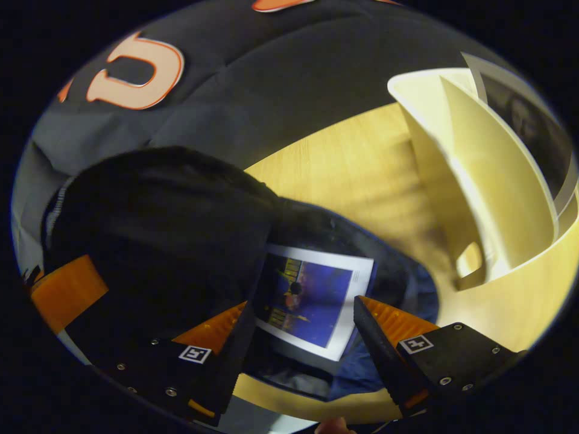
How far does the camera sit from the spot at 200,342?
~7.8 cm
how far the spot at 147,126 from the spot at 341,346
~68.8 cm
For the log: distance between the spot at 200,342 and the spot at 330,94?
~51.2 cm
